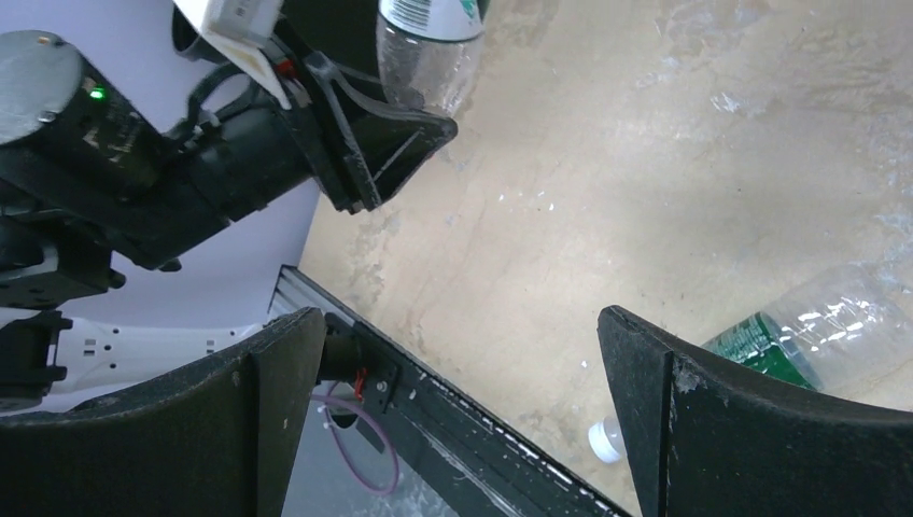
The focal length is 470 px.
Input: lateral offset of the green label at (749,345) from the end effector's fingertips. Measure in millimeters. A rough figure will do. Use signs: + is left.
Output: -186
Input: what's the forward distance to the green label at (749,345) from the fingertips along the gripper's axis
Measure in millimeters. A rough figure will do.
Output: 65
